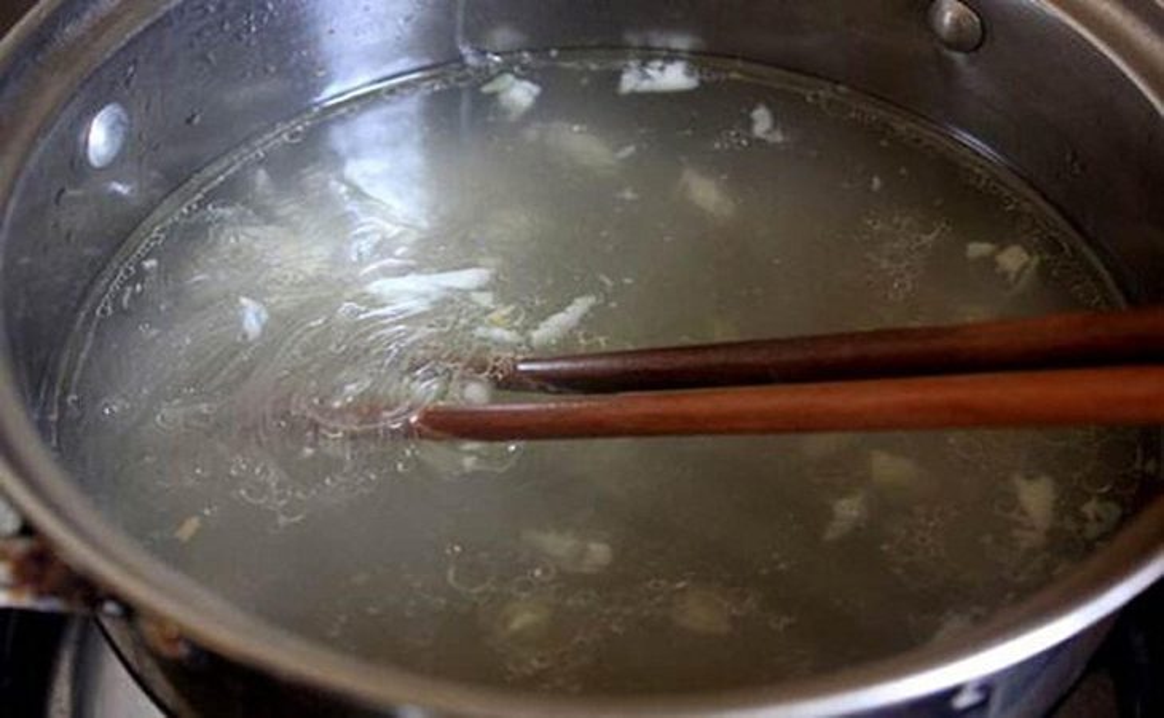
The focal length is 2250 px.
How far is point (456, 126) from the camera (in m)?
0.49
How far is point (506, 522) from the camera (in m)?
0.41
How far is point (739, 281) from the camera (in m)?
0.45
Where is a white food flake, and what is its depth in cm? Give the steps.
Pixel: (429, 284)
Opposite edges: (367, 291), (491, 276)
Apparent size = sqrt((491 - 367)^2 + (291 - 276)^2) = 125 px
True size ≈ 2.5 cm
Distance = focal length * true size / apparent size = 2250 * 2.5 / 125 = 45.0 cm
